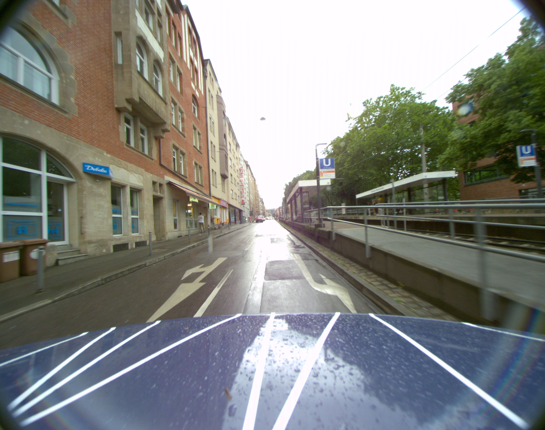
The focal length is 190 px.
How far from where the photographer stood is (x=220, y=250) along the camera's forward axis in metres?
9.87

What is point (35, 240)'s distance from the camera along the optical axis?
18.7ft

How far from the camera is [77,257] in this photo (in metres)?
6.76

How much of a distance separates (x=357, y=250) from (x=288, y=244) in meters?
5.58

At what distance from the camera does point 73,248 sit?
6.79 m

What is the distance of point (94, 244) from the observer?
720 cm

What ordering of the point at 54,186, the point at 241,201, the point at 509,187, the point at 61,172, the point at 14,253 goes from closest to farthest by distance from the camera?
the point at 14,253
the point at 54,186
the point at 61,172
the point at 509,187
the point at 241,201

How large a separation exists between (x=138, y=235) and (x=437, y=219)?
1776cm

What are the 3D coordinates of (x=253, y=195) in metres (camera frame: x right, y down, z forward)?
(-8.05, -8.82, 76.89)

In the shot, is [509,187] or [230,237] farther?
[509,187]

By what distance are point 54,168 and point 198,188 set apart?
10.5 m

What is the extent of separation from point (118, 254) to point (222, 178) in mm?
20899

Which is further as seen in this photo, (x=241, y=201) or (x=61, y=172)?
(x=241, y=201)

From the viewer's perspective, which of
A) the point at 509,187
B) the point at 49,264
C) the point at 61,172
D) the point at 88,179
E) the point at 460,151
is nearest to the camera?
the point at 49,264

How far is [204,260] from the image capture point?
7.56m

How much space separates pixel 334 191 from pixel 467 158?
24.0 metres

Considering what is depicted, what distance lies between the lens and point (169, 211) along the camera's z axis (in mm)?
12621

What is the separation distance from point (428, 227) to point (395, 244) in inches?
497

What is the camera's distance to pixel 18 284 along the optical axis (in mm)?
4632

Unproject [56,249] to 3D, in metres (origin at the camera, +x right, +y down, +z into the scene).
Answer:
(-7.21, 1.06, 6.35)

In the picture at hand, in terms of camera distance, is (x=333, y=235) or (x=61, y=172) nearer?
(x=333, y=235)

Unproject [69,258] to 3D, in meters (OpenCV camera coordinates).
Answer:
(-6.93, 1.41, 6.51)

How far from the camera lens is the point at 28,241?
216 inches
